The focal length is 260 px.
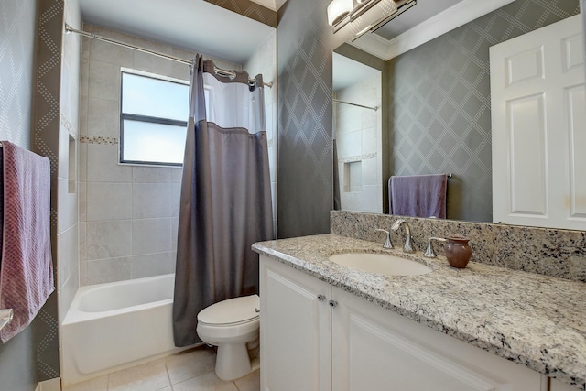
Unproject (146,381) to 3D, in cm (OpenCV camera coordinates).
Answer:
(-90, 114, 159)

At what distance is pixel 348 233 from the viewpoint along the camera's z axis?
1.56m

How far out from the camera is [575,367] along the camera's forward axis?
400 millimetres

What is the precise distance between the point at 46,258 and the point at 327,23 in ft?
6.74

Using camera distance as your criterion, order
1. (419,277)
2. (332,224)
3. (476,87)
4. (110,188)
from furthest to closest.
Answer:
1. (110,188)
2. (332,224)
3. (476,87)
4. (419,277)

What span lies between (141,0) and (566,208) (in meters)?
2.65

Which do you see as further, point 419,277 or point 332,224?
point 332,224

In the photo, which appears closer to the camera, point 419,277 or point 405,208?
point 419,277

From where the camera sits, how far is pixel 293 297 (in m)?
1.09

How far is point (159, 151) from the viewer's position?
8.21 feet

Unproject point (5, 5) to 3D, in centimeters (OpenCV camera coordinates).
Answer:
(-111, -73, 99)

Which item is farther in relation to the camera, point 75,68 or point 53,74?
point 75,68

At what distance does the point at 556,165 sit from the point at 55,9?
2.46 metres

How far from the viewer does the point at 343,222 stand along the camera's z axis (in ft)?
5.22

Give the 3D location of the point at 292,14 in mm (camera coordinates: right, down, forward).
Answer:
(-4, -1430, 2041)

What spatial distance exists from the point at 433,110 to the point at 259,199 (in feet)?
4.53

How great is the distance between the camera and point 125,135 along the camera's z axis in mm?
2352

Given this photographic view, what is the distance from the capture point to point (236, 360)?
1.63 meters

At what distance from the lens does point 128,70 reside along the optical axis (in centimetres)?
232

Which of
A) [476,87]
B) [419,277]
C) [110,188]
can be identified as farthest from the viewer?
[110,188]

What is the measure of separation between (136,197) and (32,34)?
4.31 ft

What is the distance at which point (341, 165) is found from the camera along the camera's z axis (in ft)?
5.32

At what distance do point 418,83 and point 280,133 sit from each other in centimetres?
120
